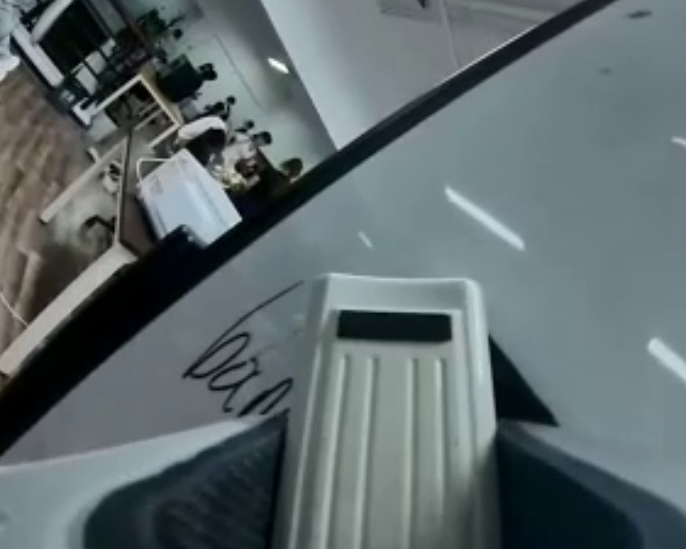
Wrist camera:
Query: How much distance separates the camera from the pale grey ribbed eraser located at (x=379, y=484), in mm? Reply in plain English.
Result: Measured from the camera, the pale grey ribbed eraser located at (x=379, y=484) is 81 mm away.
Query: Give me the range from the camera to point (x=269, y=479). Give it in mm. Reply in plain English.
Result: Relative to the camera, point (x=269, y=479) sits at a depth of 85 mm.
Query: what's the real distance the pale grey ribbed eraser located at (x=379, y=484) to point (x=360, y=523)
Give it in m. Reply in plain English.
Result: The straight-line distance between the pale grey ribbed eraser located at (x=379, y=484) and point (x=360, y=523) is 0.010 m.
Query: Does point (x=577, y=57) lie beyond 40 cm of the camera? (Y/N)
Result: N
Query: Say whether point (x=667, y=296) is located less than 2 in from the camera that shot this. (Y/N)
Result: N
